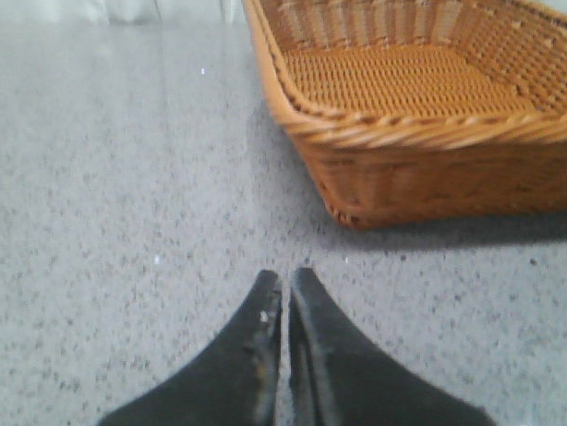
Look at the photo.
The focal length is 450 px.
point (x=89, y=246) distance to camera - 21.7 cm.
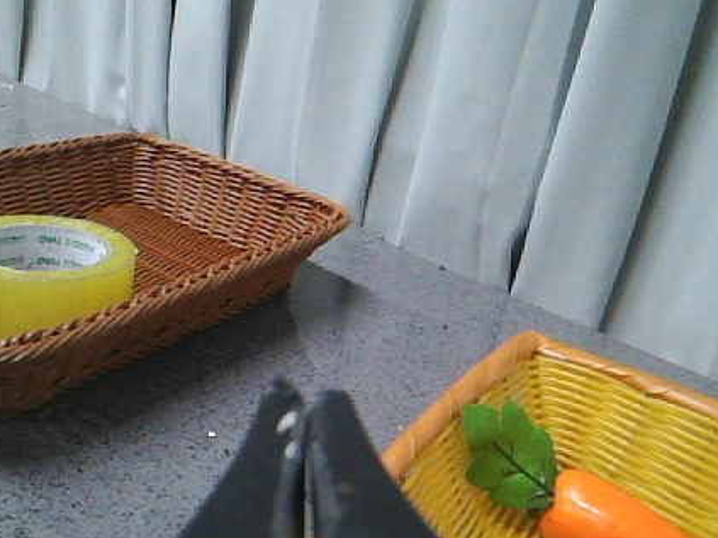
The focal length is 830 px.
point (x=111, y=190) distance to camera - 68.8 cm.
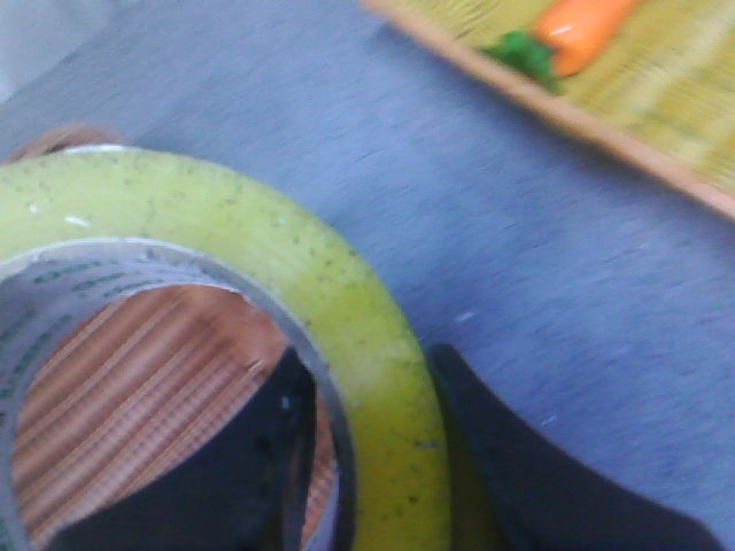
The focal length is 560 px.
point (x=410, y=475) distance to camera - 8.8 cm.
